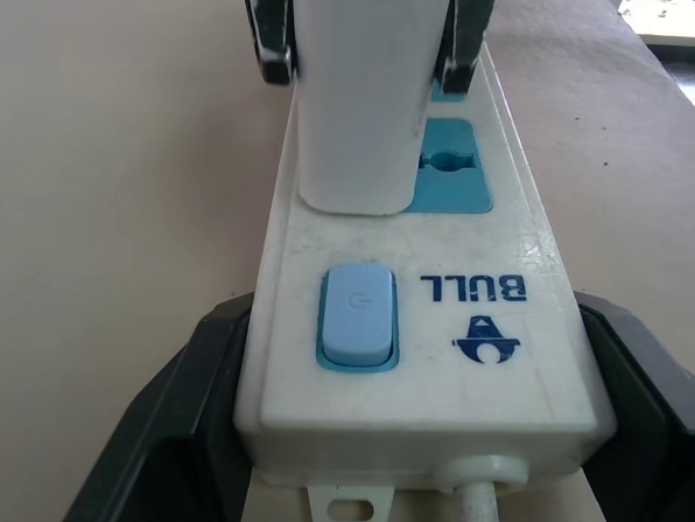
**Question:** Pick the nearer of the point at [471, 26] and the point at [442, 160]. Answer in a sentence.
**Answer:** Pretty sure it's the point at [471, 26].

**Question:** depth from camera for the power strip seen at [418, 328]
Tell me briefly.
**Answer:** Estimated at 7.7 centimetres.

**Question:** Could you estimate how far the point at [261, 370] is from the camera? Tell me briefly.
**Answer:** 7.2 centimetres, roughly.

**Question:** Check which of the point at [206, 389] and the point at [352, 161] is farther from the camera. Answer in a sentence.
**Answer:** The point at [352, 161] is more distant.

**Question:** What's the z-distance of the point at [359, 336] from the camera? Tell me briefly.
**Answer:** Roughly 7.2 centimetres from the viewpoint.

